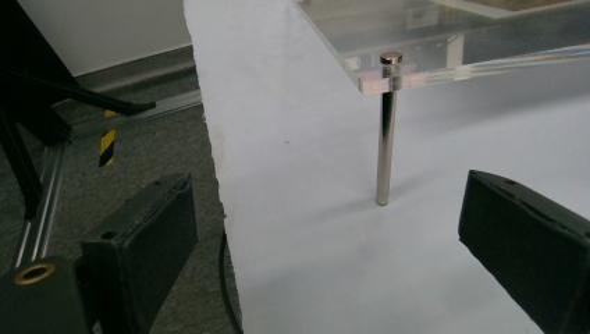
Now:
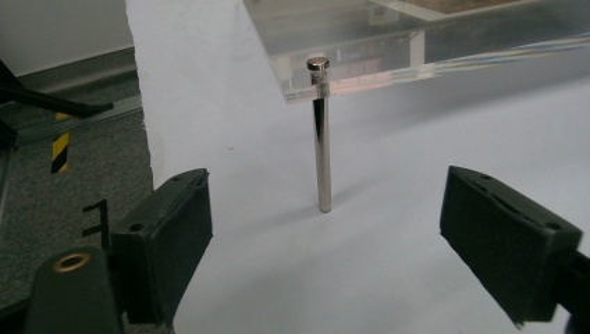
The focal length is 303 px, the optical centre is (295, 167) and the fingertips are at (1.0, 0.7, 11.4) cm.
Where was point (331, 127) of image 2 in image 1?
[397, 121]
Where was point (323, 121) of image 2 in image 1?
[390, 115]
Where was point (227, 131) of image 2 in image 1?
[283, 126]
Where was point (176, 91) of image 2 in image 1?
[233, 87]
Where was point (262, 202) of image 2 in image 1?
[318, 193]
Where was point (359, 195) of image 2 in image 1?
[416, 190]
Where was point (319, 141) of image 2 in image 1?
[384, 134]
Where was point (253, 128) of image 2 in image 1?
[309, 123]
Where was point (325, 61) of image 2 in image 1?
[398, 56]
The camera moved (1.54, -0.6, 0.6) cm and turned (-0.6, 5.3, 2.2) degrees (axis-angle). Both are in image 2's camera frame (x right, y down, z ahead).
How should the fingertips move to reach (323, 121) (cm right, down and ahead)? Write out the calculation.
In image 1: (390, 115)
Lens distortion: small
With the camera's turn undone = (390, 115) rotated by (0.6, -5.3, -2.2) degrees = (358, 110)
Parallax in x = 358 − 323 = 35 px
Pixels from centre = 358 − 295 = 63 px
Depth = (focal length × move right − pixels from centre × move ahead) / parallax = (303 × 1.54 − 63 × 0.6) / 35 = (466.62 − 37.8) / 35 = 428.82 / 35 = 12.3 cm
Right of the camera = (x − centre x) × depth / focal length = (323 − 295) × 12.3 / 303 = 1.1 cm
Down from the camera = (y − centre y) × depth / focal length = (121 − 167) × 12.3 / 303 = -1.9 cm
From the fingertips = (right, down, depth) − fingertips = (1.1, -1.9, 12.3) − (1.0, 0.7, 11.4) = (0.1, -2.6, 0.9) cm
Between the fingers? no
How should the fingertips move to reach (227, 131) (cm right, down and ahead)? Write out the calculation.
In image 1: (283, 126)
Lens distortion: small
With the camera's turn undone = (283, 126) rotated by (0.6, -5.3, -2.2) degrees = (253, 123)
Parallax in x = 253 − 227 = 26 px
Pixels from centre = 253 − 295 = -42 px
Depth = (focal length × move right − pixels from centre × move ahead) / parallax = (303 × 1.54 − (-42) × 0.6) / 26 = (466.62 − (-25.2)) / 26 = 491.82 / 26 = 18.9 cm
Right of the camera = (x − centre x) × depth / focal length = (227 − 295) × 18.9 / 303 = -4.2 cm
Down from the camera = (y − centre y) × depth / focal length = (131 − 167) × 18.9 / 303 = -2.2 cm
From the fingertips = (right, down, depth) − fingertips = (-4.2, -2.2, 18.9) − (1.0, 0.7, 11.4) = (-5.2, -2.9, 7.5) cm
Between the fingers? no
